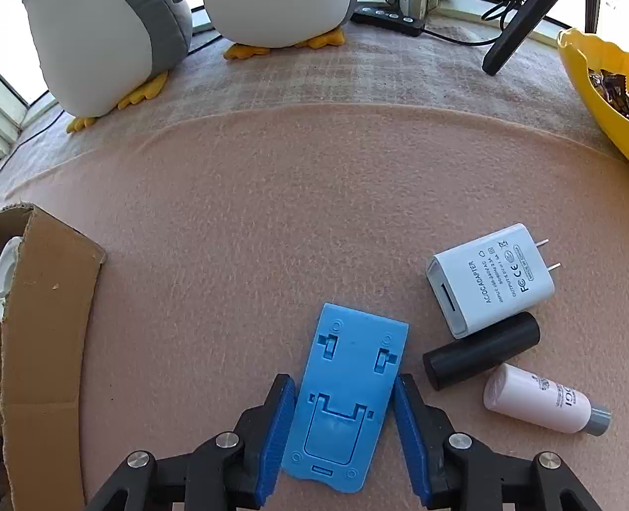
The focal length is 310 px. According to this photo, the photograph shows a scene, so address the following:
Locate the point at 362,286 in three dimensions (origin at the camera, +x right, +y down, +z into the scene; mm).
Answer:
(21, 14, 134)

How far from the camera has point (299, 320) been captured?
0.434ft

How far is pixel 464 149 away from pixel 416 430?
0.15 metres

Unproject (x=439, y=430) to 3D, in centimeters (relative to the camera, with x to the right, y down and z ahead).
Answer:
(3.6, 5.0, 7.3)

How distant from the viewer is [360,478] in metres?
0.10

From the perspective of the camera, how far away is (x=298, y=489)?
0.10 m

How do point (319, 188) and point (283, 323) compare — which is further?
point (319, 188)

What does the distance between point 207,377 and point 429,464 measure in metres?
0.11

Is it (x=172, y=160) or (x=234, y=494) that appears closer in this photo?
(x=234, y=494)

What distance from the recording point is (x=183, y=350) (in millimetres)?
136

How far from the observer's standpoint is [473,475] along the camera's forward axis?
5.2 centimetres

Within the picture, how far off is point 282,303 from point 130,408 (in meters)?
0.10

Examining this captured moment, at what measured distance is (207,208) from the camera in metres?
0.16

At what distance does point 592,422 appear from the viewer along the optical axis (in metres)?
0.08

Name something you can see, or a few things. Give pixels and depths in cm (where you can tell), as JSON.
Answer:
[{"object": "white charger", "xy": [490, 279], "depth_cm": 10.4}, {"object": "pink bottle", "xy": [540, 401], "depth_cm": 8.5}, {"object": "blue plastic phone stand", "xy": [349, 381], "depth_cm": 11.3}, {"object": "box", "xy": [44, 331]}, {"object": "yellow dish", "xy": [614, 123]}, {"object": "black tripod", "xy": [525, 14]}]

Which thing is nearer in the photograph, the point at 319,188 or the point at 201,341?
the point at 201,341

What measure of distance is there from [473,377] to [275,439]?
87mm

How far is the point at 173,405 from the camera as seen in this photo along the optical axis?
127 millimetres
